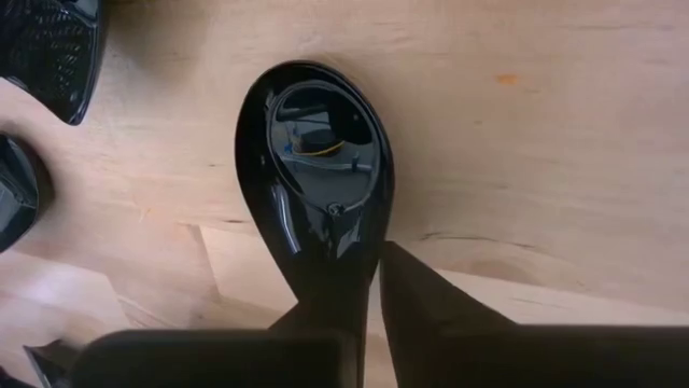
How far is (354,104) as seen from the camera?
3.75 inches

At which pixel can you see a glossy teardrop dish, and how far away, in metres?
(318, 162), 0.105 metres

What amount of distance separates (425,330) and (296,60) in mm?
76

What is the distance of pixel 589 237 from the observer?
0.098 m

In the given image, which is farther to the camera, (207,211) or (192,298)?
(192,298)

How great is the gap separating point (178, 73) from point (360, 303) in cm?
9.7

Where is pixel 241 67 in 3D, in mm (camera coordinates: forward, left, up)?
(107, 31, 40)

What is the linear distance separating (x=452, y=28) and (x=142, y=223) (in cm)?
15.2

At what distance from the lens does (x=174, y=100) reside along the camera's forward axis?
12.2cm

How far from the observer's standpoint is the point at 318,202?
0.109 metres

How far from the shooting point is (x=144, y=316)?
0.681 ft

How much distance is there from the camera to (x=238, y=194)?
0.437 feet

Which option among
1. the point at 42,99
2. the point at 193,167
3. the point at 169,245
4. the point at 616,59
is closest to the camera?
the point at 616,59

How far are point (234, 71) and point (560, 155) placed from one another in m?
0.097

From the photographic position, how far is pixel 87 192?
0.164 meters

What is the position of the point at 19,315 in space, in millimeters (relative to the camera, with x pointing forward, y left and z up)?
(268, 251, -92)

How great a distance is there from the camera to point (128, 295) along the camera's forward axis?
7.96 inches

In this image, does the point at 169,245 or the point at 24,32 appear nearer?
the point at 24,32
